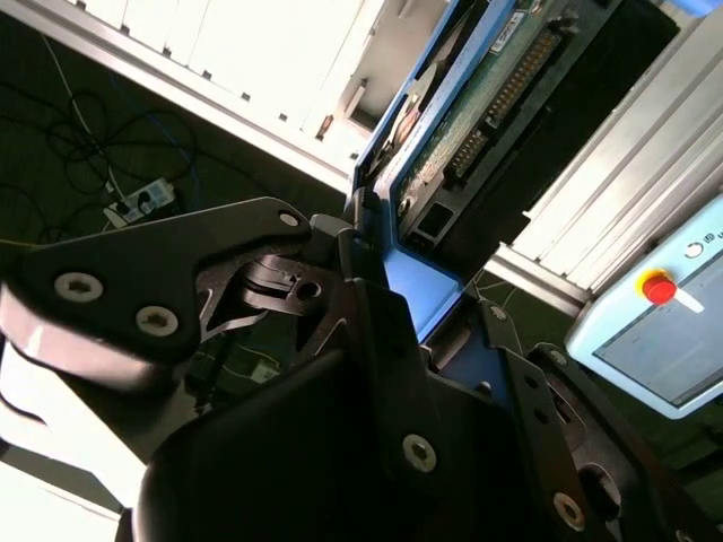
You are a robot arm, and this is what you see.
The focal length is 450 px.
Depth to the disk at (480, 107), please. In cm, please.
11.9 cm.
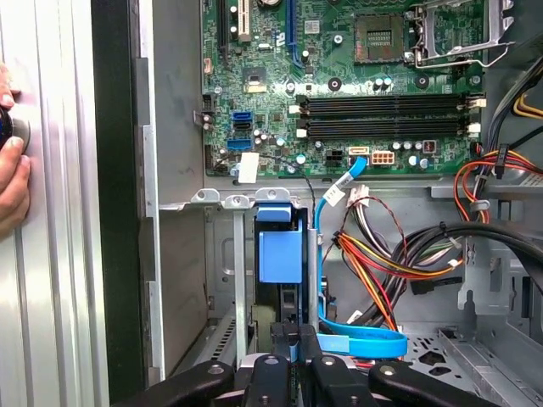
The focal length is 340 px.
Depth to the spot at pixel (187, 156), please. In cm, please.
27.6 cm.
